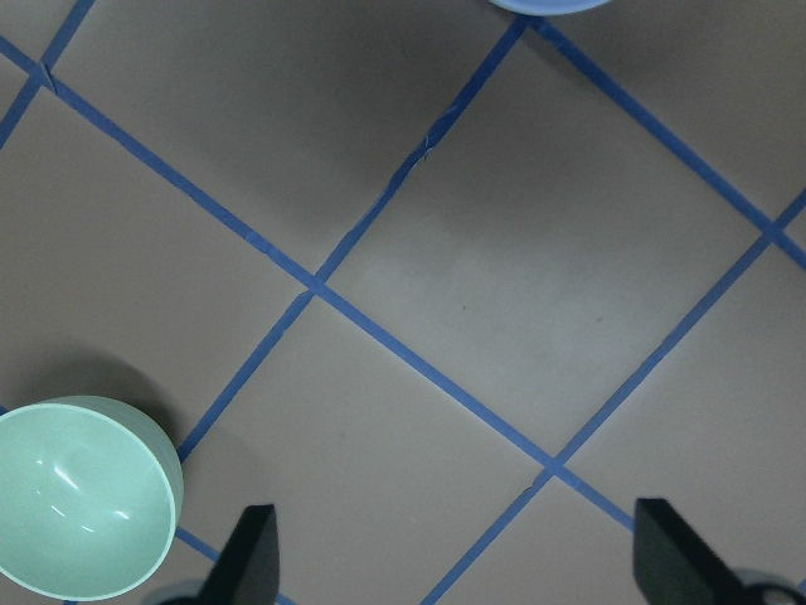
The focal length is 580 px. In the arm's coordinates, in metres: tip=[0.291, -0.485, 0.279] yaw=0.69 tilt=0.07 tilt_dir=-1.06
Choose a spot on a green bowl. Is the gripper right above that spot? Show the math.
Green bowl: at (91, 472)
Where the gripper would land: (430, 313)
Gap right in the picture ≈ -0.266 m
Gap up in the picture ≈ -0.119 m
Picture right, in the arm's axes = (cos(yaw), sin(yaw)) = (cos(0.69), sin(0.69)) = (0.771, 0.637)
Picture up, in the arm's axes = (-sin(yaw), cos(yaw)) = (-0.637, 0.771)
Move = gap right × picture right + gap up × picture up = -0.266 × (0.771, 0.637) + (-0.119) × (-0.637, 0.771) = (-0.129, -0.261) m
Goal = tip + move = (0.291, -0.485) + (-0.129, -0.261) = (0.162, -0.746) m
Distance to move = √((-0.129)² + (-0.261)²) = 0.291 m
Lined up (within 0.02 m)? 0.291 ≥ 0.02, so no
